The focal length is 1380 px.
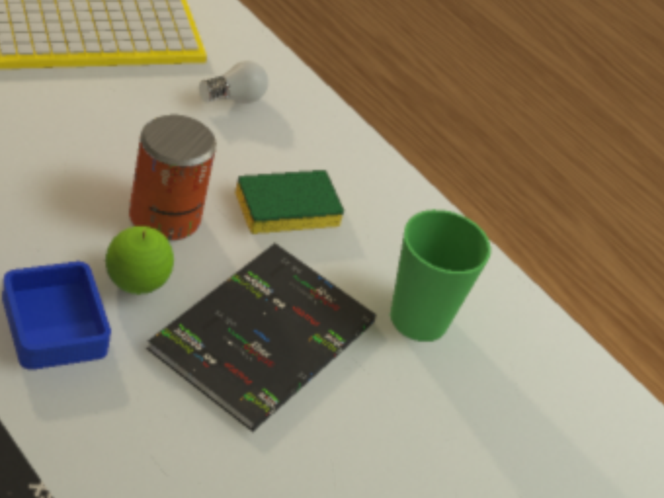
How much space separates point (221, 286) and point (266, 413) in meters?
0.15

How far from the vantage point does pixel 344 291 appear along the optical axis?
1.37 metres

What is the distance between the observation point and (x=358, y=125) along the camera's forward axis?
157.0 cm

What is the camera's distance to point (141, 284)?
129.0 centimetres

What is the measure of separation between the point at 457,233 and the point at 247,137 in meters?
0.30

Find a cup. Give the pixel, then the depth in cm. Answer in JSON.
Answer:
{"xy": [430, 288], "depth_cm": 129.3}

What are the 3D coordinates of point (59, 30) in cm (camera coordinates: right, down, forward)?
(-31.0, -24.8, 155.4)

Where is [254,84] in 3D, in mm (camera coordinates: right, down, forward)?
(-86, -182, 1525)

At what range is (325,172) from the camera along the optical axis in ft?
4.80

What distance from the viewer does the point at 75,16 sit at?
1582mm

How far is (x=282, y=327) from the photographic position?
1.32 metres

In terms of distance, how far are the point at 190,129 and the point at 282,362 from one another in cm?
24.3

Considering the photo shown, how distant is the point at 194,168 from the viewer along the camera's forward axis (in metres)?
1.31

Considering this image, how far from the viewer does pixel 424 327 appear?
1338 mm

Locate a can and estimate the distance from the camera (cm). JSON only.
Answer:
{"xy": [172, 176], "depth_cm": 131.4}

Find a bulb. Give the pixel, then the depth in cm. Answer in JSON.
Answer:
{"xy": [237, 84], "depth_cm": 152.2}

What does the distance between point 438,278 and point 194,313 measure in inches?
9.08
